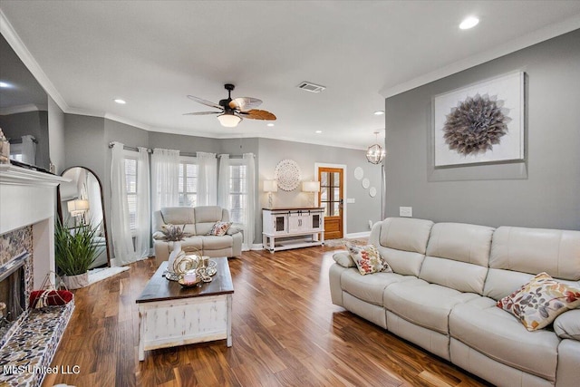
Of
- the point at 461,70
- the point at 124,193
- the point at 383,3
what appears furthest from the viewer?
the point at 124,193

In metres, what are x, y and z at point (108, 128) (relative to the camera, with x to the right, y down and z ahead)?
(-3.16, -1.14, 4.66)

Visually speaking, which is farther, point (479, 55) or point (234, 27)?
point (479, 55)

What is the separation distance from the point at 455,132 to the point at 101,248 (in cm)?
550

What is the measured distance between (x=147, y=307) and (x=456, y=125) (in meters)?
3.45

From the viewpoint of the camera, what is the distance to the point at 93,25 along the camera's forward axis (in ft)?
7.09

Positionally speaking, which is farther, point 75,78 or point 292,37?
point 75,78

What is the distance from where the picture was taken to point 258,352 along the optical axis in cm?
227

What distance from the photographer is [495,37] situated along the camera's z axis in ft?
7.74

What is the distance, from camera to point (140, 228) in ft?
17.2

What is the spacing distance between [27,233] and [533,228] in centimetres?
466

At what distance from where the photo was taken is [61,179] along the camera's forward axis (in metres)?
2.90

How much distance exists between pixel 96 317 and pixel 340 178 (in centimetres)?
614

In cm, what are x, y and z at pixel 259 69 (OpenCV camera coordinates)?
(-33, -136, 293)

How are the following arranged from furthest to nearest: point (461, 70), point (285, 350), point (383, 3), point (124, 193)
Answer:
point (124, 193)
point (461, 70)
point (285, 350)
point (383, 3)

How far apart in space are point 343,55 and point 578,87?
191cm

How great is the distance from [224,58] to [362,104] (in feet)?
7.45

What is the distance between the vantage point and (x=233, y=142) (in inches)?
245

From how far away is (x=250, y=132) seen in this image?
6.09 m

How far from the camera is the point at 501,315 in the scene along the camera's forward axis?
1.90 m

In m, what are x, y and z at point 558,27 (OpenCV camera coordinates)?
(2.19, -1.35, 2.18)

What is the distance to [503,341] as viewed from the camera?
1711 millimetres

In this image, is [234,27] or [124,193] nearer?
[234,27]
